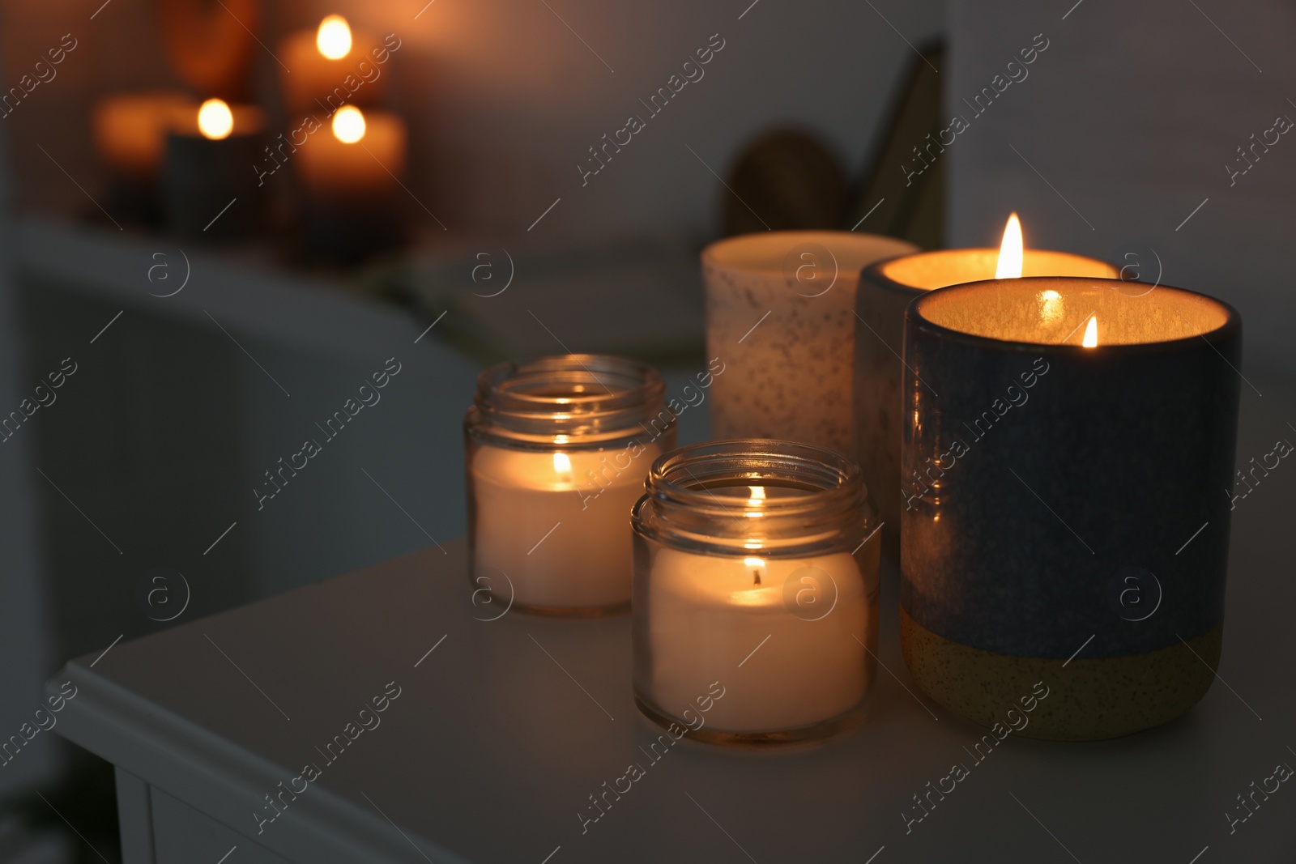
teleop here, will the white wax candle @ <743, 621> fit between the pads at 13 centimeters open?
yes
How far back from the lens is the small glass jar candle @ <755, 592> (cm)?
I'd say 46.7 centimeters.
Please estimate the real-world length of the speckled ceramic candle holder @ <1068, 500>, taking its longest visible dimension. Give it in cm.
10.8 centimeters.
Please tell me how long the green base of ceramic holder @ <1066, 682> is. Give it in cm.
I'd guess 7.1 centimeters.
